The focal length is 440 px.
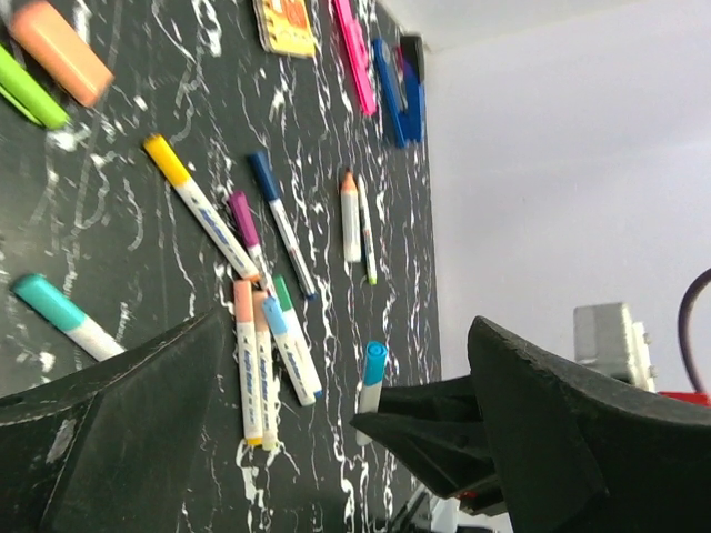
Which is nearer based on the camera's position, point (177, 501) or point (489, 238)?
point (177, 501)

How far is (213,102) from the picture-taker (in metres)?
0.311

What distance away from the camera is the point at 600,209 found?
27.82 inches

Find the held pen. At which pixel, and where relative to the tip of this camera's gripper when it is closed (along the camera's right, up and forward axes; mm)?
[373,376], offset (17, -45, 111)

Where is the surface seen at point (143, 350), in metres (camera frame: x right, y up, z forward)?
(-0.050, -0.020, 0.107)

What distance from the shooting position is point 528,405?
9.7cm

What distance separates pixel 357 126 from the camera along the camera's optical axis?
52.5cm

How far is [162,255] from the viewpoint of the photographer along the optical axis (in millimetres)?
266

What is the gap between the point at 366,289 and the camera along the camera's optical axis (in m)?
0.525

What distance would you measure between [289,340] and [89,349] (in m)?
0.154

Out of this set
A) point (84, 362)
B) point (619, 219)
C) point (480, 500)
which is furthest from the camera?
point (619, 219)

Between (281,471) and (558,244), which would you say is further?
(558,244)

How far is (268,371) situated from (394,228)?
339 millimetres

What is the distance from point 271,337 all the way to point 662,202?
65.7 cm

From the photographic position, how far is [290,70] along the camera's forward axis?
1.319ft

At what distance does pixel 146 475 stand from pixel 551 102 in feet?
2.703

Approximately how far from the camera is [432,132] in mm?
829

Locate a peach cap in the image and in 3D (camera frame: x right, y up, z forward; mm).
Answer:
(61, 50), at (-133, 102, 200)

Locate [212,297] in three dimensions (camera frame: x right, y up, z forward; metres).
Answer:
(-0.093, -0.019, 0.302)
